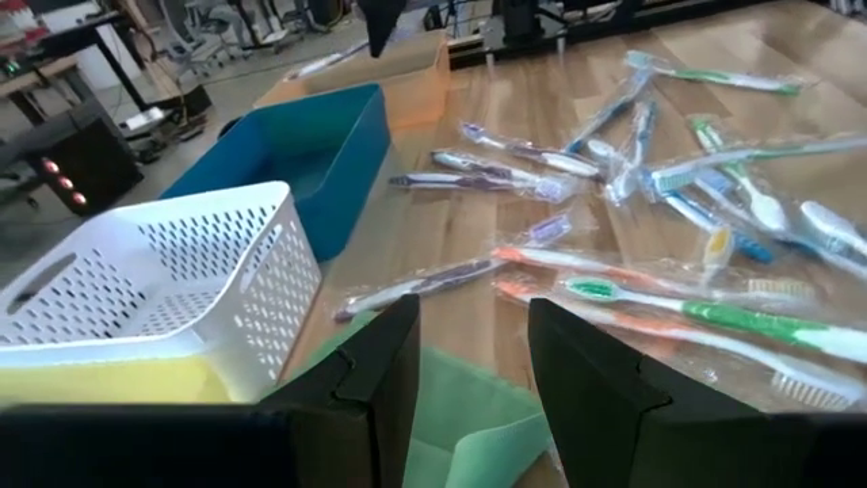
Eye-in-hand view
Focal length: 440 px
Prompt: In which direction, left or right, would the white basket at [182, 278] need to slide to be horizontally centred in this wrist-camera image?
Response: right

Prompt: The white basket at [182, 278] is where the green cloth at [495, 431] needs to go. Does it have to move closer to the camera or farther from the camera?
Response: farther

Prompt: Moving the green cloth at [495, 431] horizontally to reach the white basket at [182, 278]: right or left?
Response: left

Prompt: Please state whether the white basket at [182, 278] is down or up from the green cloth at [495, 431] in the image frame.
Response: up

